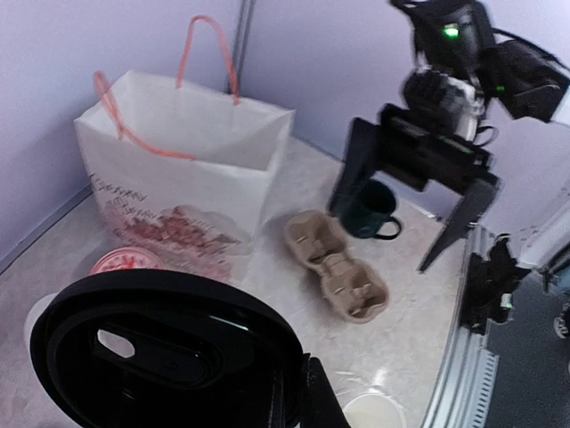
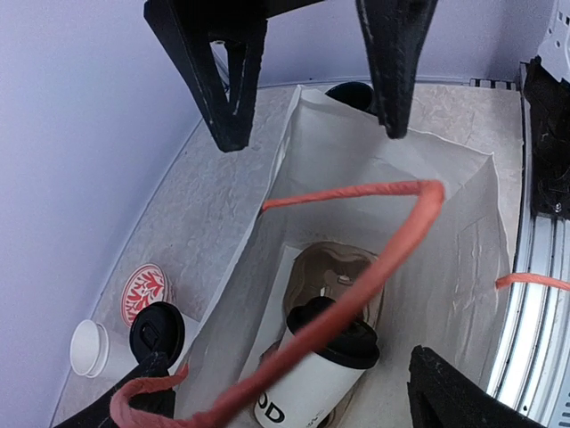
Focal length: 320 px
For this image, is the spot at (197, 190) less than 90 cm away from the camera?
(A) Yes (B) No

(A) Yes

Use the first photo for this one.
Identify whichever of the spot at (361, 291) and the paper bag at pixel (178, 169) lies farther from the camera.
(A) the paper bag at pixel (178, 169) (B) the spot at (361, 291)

(B) the spot at (361, 291)

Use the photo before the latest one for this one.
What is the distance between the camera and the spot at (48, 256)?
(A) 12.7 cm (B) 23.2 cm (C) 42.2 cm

(C) 42.2 cm

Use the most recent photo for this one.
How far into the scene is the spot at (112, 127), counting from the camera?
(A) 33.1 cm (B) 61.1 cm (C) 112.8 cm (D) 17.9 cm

(B) 61.1 cm

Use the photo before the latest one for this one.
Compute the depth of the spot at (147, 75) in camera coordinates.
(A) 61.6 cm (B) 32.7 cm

(B) 32.7 cm

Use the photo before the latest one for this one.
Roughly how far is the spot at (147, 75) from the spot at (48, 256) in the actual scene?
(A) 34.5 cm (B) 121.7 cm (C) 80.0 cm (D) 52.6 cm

(A) 34.5 cm

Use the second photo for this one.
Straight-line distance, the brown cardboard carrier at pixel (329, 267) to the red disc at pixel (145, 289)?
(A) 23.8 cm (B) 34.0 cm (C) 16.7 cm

(B) 34.0 cm

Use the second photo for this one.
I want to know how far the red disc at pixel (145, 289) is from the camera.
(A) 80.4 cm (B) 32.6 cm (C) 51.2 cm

(C) 51.2 cm

